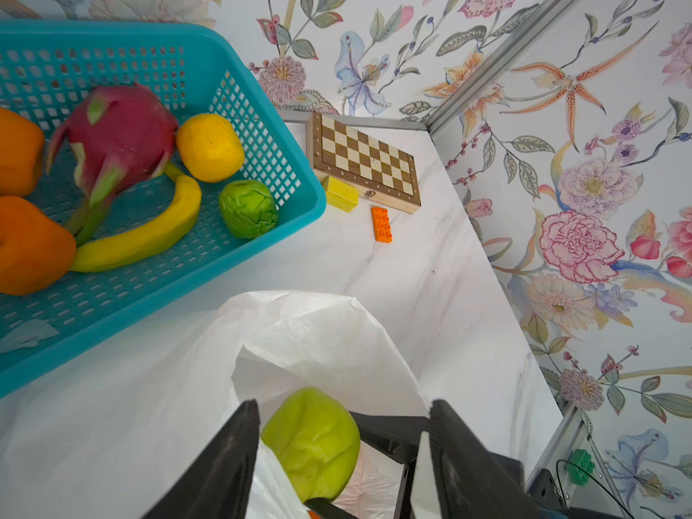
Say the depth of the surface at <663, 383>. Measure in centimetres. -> around 57.0 centimetres
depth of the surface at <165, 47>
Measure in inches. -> around 12.9 inches
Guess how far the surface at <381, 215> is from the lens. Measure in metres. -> around 0.542 metres
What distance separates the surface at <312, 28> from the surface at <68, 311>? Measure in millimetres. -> around 466 millimetres
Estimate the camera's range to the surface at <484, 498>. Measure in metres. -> around 0.062 metres
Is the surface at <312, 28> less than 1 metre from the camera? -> yes
